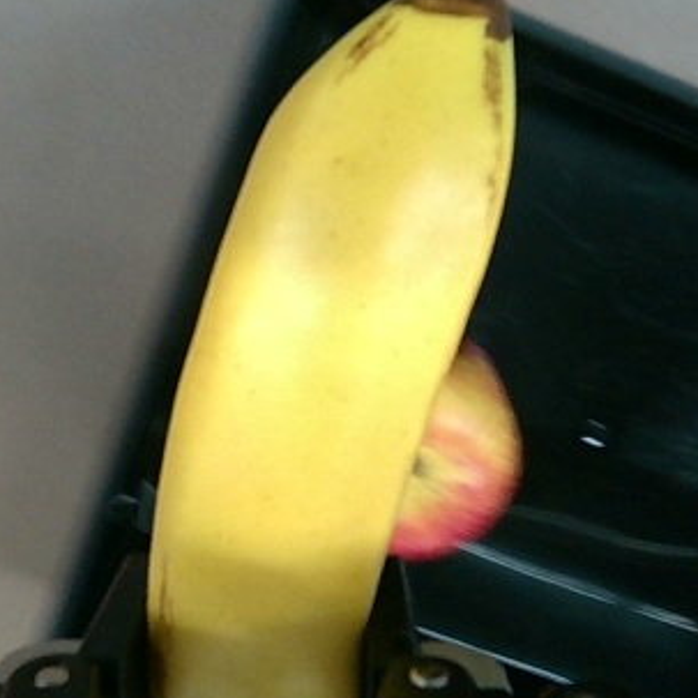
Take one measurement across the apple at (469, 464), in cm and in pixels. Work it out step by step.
Physical size: about 6.1 cm
Opposite edges: (439, 556), (499, 375)
Size in pixels = sqrt((499 - 439)^2 + (556 - 375)^2) = 191 px
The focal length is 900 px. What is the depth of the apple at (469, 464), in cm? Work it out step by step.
Distance from the camera = focal length * physical size / size in pixels = 900 * 6.1 / 191 = 28.7 cm
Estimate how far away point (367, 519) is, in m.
0.128
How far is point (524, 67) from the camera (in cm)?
29.7
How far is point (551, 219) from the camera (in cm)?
31.4
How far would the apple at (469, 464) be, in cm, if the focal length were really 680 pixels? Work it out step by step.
Distance from the camera = focal length * physical size / size in pixels = 680 * 6.1 / 191 = 21.7 cm
